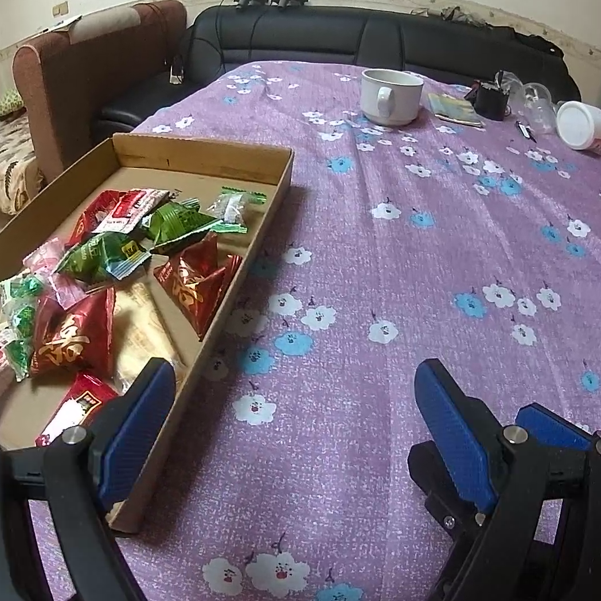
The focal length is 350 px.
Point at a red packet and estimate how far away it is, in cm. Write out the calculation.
Location: (195, 280)
Opposite edges: (178, 304), (241, 260)
Size in pixels = √((241 - 178)² + (304 - 260)²) = 77 px
Physical size ≈ 4.5 cm
Depth = focal length · physical size / size in pixels = 350 · 4.5 / 77 = 20.5 cm
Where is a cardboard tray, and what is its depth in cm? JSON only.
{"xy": [198, 168], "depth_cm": 32.2}
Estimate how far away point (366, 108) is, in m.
0.424
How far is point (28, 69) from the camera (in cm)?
81.9
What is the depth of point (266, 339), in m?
0.201
